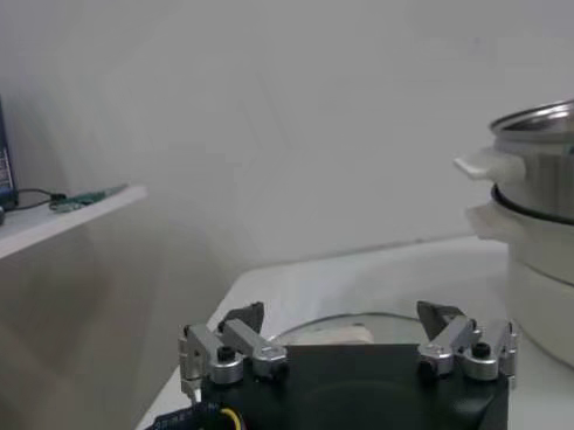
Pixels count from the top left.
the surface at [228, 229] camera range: 776 millimeters.
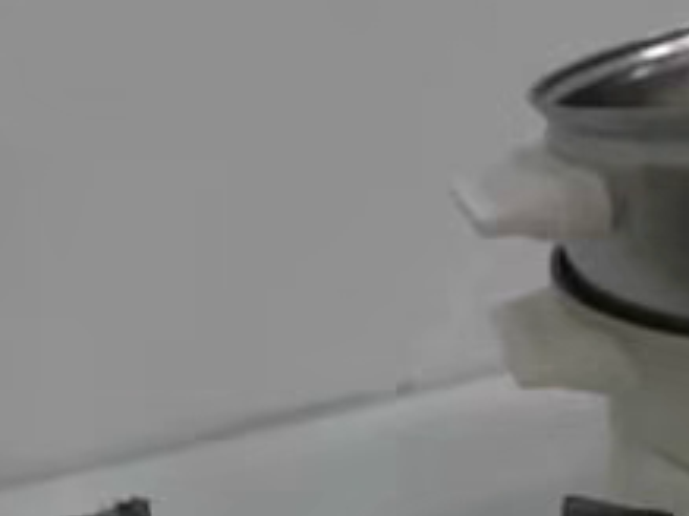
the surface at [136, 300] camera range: 714 millimeters.
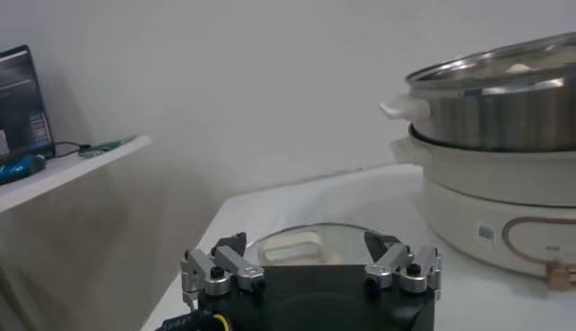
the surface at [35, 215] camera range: 892 millimeters.
